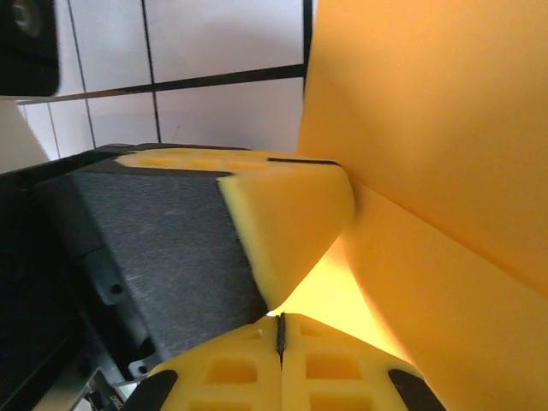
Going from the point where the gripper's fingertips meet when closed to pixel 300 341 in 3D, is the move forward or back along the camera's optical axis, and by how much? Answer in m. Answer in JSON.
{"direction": "back", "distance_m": 0.019}

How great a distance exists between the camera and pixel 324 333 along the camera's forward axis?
77 mm

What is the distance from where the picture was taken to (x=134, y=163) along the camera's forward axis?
0.277 feet

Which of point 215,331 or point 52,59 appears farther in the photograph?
point 52,59

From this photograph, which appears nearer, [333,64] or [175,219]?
[175,219]

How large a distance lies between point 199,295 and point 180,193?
25 millimetres

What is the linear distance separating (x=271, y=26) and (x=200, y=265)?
0.265 feet

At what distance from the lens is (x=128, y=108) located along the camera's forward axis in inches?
7.69

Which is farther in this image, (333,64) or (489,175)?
(333,64)

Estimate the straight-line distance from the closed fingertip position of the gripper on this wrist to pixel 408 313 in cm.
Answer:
3.8

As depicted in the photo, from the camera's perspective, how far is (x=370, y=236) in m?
0.102

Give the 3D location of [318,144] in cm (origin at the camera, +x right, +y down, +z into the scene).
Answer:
(1.4, -2.1, 10.8)

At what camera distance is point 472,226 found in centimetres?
8.2

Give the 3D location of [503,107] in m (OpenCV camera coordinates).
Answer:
(0.049, -0.022, 0.072)

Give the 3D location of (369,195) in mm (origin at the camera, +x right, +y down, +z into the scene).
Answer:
(28, -4, 99)

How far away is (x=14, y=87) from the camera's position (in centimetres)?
9.1

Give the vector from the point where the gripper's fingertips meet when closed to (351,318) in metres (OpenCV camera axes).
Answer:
(0.025, 0.003, 0.022)

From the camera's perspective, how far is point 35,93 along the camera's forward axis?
0.326ft

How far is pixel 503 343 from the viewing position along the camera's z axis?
0.083 metres

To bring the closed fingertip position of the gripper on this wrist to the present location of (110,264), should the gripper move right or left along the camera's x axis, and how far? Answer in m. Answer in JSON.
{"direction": "left", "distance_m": 0.043}

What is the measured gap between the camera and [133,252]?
7.7cm

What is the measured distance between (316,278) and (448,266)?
0.153ft

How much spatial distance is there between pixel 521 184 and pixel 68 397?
0.121 m

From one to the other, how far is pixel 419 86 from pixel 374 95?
0.012 m

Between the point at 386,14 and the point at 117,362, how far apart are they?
0.386 ft
